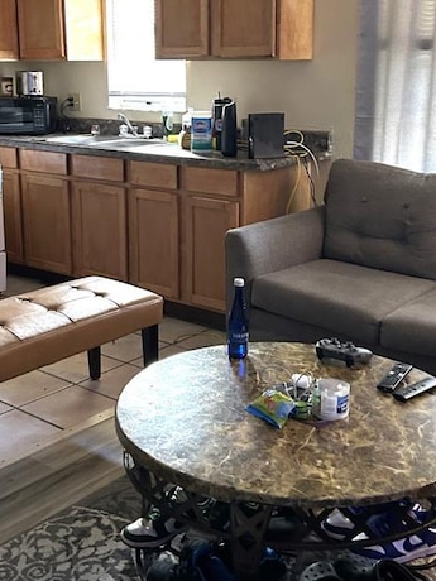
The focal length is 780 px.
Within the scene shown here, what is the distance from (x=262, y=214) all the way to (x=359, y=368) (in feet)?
5.58

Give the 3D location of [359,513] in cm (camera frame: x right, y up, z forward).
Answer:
(33, -52, 191)

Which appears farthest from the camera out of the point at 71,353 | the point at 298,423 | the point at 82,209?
the point at 82,209

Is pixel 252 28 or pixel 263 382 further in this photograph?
pixel 252 28

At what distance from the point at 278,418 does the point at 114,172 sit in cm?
264

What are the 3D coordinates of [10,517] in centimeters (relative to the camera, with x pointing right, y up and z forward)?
(-66, -72, 255)

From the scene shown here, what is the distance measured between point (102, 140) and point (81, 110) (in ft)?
2.23

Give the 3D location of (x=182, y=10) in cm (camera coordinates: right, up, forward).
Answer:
(-20, 156, 421)

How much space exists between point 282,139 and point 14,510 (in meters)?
2.31

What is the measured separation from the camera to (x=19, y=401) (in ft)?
11.1

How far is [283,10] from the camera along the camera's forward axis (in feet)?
12.7

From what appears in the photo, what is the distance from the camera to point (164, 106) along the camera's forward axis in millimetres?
4916

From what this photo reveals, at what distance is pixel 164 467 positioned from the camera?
6.16ft

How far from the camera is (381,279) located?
3.45 m

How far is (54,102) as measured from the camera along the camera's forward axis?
5.43m

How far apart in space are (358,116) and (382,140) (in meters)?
0.18

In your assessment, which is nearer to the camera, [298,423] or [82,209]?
[298,423]

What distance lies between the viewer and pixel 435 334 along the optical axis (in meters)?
2.91

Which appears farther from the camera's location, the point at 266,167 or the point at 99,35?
the point at 99,35

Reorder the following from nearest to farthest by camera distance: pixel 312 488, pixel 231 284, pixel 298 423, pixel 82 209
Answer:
pixel 312 488
pixel 298 423
pixel 231 284
pixel 82 209

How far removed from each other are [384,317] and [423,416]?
94 centimetres

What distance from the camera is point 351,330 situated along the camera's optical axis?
3.15 m

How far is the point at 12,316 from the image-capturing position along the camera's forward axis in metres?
2.94
